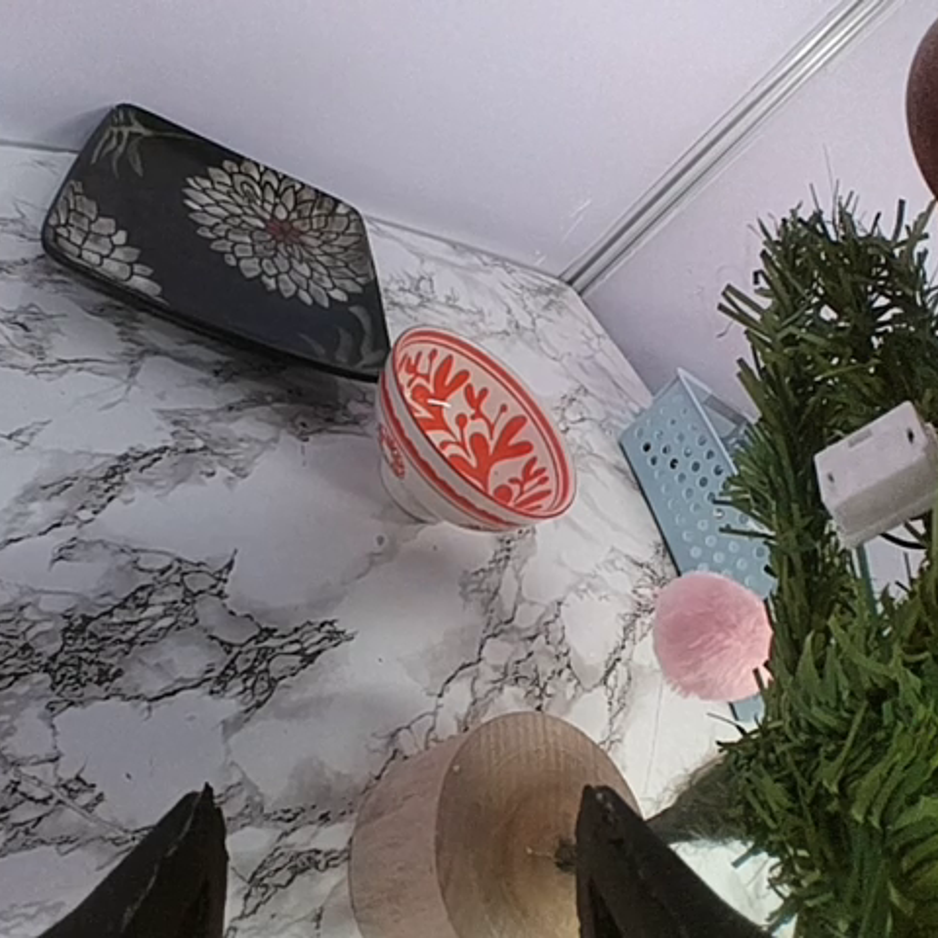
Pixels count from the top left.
If the gripper's fingertips can go 20 centimeters, is the red-and-white bowl at (469, 430) close enough to reach in a straight line? Reply YES or NO.
Answer:
NO
What's the sideways direction that gets the gripper clear of the dark floral plate at (223, 235)?
Answer:
Right
i'm wondering: would 80 centimeters forward take the fingertips past the dark floral plate at (223, 235)? Reply YES or NO.
Answer:
YES
